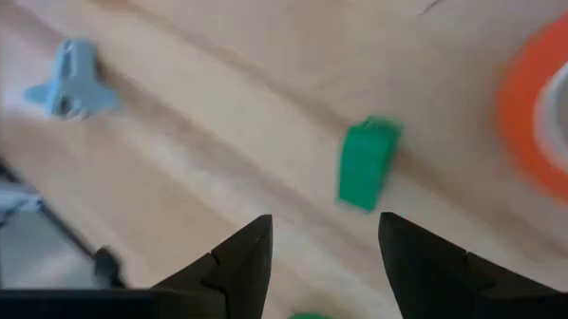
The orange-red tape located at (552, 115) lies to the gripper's right.
